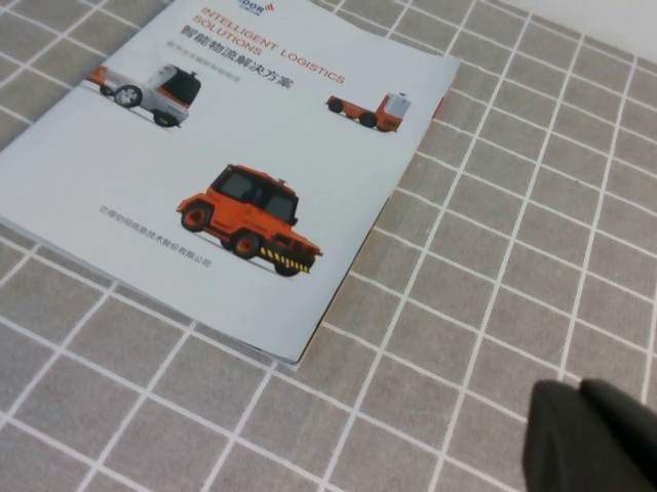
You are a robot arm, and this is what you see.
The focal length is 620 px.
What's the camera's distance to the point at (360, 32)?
49.8 centimetres

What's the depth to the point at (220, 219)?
37.0 centimetres

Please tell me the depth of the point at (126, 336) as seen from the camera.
31.9 centimetres

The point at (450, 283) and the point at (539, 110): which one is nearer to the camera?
The point at (450, 283)

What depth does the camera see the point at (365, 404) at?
32.4 centimetres

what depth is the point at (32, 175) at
36.1 centimetres

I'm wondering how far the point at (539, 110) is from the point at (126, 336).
35.4 centimetres

